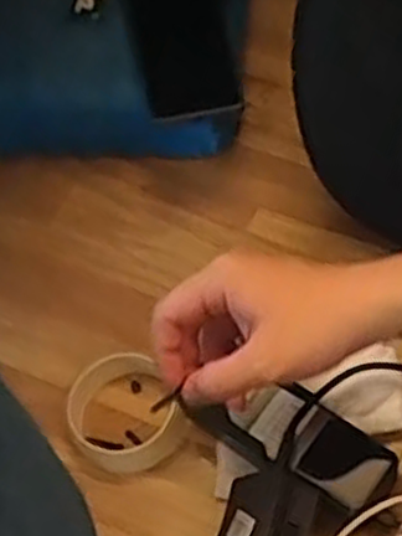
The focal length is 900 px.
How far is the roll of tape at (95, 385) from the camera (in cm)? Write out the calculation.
Edges: (126, 352), (126, 475)
Real span ≈ 9.1 cm
Span in the image = 475 - 352 = 123 px
Distance from the camera = focal length × real span / span in the image = 900 × 9.1 / 123 = 66.6 cm
